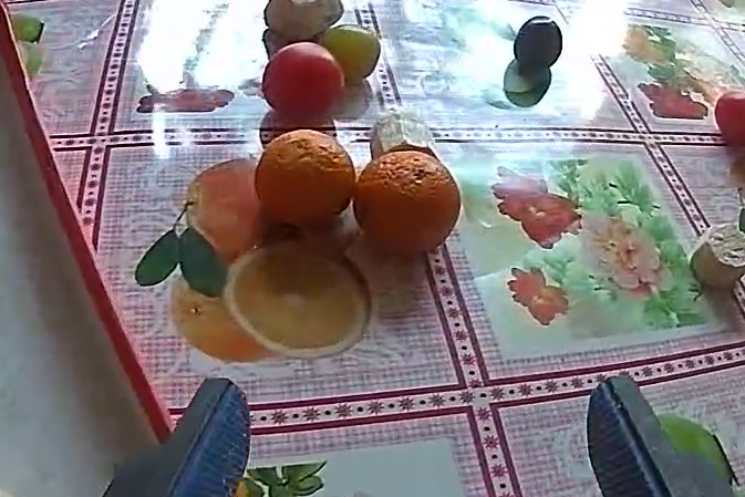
The true width of the orange at 404,204 is 3.6 cm.
Taking depth into account, the yellow-green fruit at 354,49 and the red tomato at 299,84 are 3.8 cm apart.
